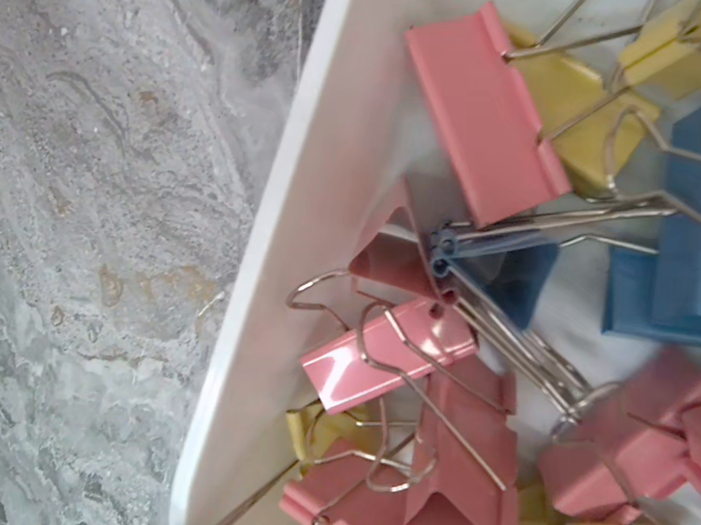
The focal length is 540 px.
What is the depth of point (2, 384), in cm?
25.7
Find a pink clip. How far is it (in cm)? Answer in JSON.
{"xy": [484, 111], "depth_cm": 13.8}
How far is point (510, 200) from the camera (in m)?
0.135
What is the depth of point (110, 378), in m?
0.233
